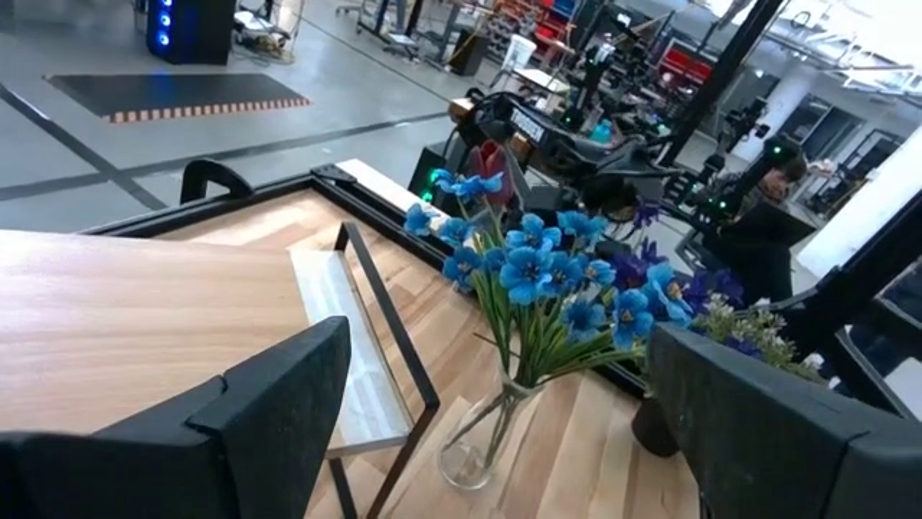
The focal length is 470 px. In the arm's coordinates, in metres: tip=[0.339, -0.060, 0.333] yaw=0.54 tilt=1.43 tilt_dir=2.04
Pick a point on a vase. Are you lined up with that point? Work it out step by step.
Vase: pixel (476, 441)
Spot straight below the gripper: below the picture
Gap right in the picture ≈ 0.147 m
Gap up in the picture ≈ 0.264 m
Picture right, in the arm's axes = (cos(yaw), sin(yaw)) = (cos(0.54), sin(0.54)) = (0.858, 0.514)
Picture up, in the arm's axes = (-sin(yaw), cos(yaw)) = (-0.514, 0.858)
Move = gap right * picture right + gap up * picture up = 0.147 * (0.858, 0.514) + 0.264 * (-0.514, 0.858) = (-0.010, 0.302) m
Goal = tip + move = (0.339, -0.060) + (-0.010, 0.302) = (0.329, 0.242) m
Length of the move = sqrt((-0.010)^2 + 0.302^2) = 0.302 m
Lined up (within 0.02 m)? 0.302 >= 0.02, so no
